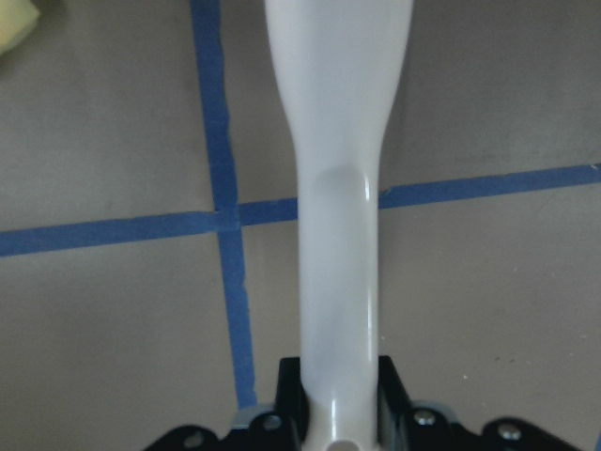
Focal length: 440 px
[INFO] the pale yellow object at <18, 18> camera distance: 5.2 in
